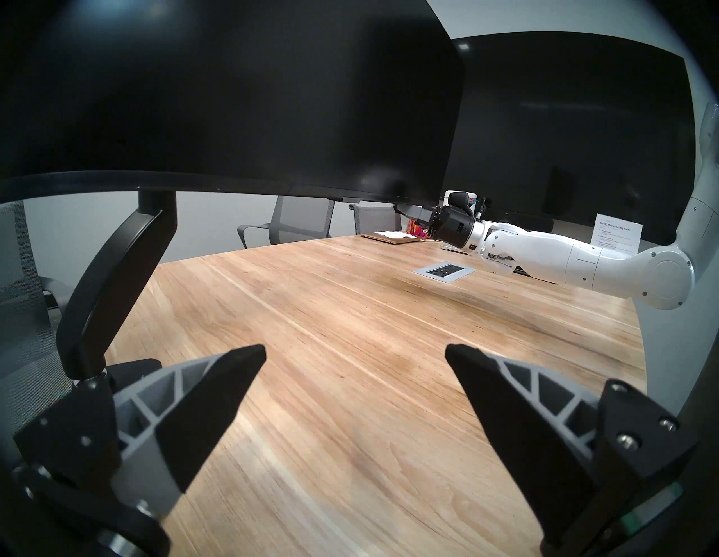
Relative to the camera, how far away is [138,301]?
475 millimetres

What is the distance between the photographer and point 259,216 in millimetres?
2737

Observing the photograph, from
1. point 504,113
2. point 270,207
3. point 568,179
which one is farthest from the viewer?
point 270,207

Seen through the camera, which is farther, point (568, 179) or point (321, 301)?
point (568, 179)

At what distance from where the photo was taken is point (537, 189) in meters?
1.27

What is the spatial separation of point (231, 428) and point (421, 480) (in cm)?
19.1

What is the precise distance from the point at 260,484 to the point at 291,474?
27 mm

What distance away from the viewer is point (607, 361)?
42.7 centimetres

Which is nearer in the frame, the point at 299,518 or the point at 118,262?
the point at 299,518

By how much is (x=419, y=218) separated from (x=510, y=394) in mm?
516

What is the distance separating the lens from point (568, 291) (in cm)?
80.2

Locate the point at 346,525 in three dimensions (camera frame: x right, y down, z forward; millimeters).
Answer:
(-9, 191, 183)

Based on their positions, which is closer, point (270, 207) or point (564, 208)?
point (564, 208)

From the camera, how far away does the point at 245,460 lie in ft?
0.74

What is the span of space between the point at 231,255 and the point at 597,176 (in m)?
1.57

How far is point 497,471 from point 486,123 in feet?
5.30

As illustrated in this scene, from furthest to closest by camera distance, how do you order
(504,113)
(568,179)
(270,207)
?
(270,207) → (504,113) → (568,179)

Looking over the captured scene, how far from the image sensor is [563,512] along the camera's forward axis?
4.6 cm

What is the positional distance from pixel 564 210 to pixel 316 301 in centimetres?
131.5

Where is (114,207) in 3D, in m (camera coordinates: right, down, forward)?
(-1.844, -0.527, 1.778)

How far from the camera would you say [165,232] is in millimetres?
303

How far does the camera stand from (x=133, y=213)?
288 millimetres

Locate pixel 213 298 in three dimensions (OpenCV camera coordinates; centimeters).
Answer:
(-29.0, 4.3, 53.1)
